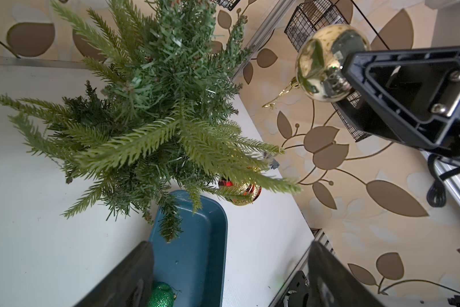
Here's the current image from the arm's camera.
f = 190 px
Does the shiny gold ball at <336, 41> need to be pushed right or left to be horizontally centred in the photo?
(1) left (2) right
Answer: (1)
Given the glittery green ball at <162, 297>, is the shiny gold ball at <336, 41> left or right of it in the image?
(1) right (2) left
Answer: (1)
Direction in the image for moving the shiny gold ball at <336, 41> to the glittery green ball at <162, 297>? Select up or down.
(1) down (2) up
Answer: (1)
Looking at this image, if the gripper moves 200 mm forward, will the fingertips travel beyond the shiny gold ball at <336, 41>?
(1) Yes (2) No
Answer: (1)
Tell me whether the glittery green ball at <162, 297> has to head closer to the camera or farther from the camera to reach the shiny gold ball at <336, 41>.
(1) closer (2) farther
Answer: (1)
